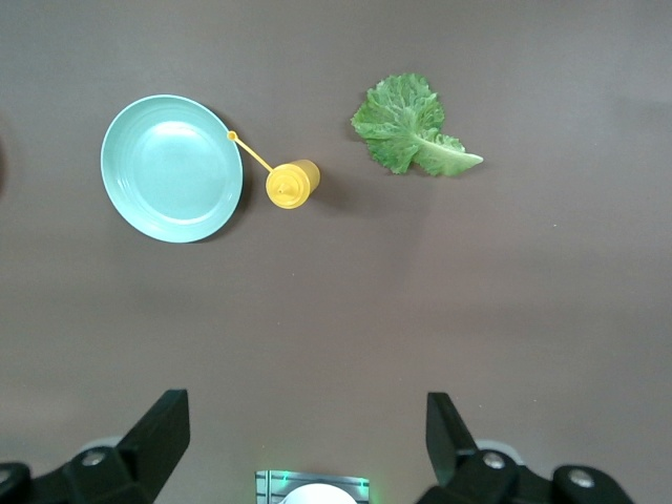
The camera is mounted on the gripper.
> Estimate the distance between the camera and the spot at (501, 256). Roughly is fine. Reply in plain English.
The depth is 23 inches.
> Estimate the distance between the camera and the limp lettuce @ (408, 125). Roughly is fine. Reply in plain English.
The depth is 21 inches.
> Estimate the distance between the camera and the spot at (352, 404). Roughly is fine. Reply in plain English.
The depth is 26 inches.
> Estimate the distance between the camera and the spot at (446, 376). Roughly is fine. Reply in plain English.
The depth is 25 inches.
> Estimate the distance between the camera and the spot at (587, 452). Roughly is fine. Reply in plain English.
The depth is 26 inches.
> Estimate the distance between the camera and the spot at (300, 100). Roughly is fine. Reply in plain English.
The depth is 21 inches.
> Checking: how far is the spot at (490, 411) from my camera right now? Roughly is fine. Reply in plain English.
It's roughly 25 inches from the lens.
